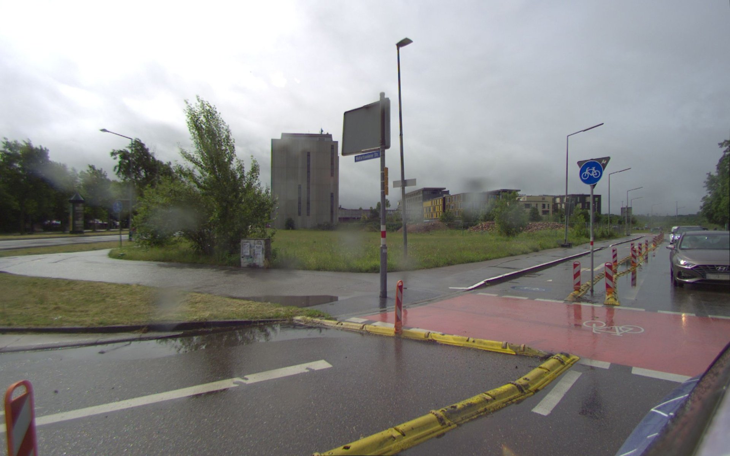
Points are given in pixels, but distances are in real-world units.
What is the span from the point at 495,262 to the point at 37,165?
66.6 meters

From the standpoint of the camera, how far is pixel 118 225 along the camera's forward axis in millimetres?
20459

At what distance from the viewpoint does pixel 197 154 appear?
1498 cm

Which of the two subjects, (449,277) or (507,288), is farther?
(449,277)

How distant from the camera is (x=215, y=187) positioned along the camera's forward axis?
13.9 metres

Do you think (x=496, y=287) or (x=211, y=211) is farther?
(x=211, y=211)

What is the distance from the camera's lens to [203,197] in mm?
15912

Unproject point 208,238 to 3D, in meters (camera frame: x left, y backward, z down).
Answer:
(7.10, -17.70, 0.68)

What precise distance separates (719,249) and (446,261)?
25.1ft

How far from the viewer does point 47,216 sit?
7157 centimetres

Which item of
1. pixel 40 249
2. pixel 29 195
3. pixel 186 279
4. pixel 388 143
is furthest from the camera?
pixel 29 195

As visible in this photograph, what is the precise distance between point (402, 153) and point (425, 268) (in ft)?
13.9

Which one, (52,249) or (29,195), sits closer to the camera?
(52,249)

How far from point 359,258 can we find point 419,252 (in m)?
3.88

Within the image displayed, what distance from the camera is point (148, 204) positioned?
1545 cm

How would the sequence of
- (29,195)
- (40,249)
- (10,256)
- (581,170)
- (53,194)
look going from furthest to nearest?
(53,194) > (29,195) > (40,249) > (10,256) > (581,170)

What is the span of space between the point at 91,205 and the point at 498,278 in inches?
3410

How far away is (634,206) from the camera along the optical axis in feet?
216

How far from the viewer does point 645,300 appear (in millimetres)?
7843

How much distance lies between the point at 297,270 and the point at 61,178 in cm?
6428

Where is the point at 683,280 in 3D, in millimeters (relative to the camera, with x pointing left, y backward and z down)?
(-8249, -9633, 1392)

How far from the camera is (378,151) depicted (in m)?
8.68

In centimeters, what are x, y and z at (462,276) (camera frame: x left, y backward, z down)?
(-311, -1142, 155)
